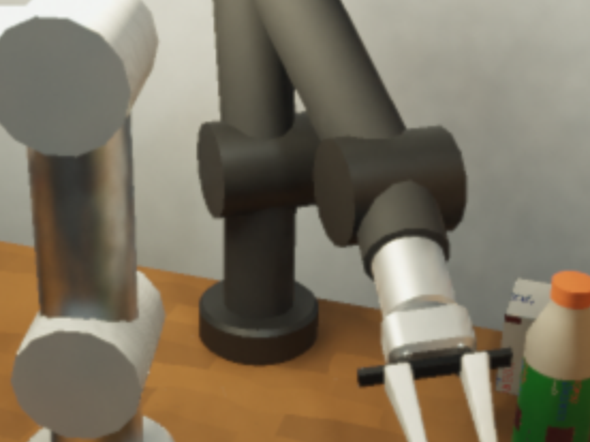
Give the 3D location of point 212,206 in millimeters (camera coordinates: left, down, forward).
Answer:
(66, -12, 927)

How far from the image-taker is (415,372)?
0.716 metres

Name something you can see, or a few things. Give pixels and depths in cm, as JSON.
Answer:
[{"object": "bottle", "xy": [559, 385], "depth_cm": 79.9}]

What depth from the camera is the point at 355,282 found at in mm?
1286

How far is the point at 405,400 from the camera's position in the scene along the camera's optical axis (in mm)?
694

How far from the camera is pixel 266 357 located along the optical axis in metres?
0.957

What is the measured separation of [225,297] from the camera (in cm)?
97.8

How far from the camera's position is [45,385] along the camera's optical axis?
724 mm

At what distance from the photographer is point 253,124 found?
895 millimetres

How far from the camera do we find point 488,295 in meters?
1.244
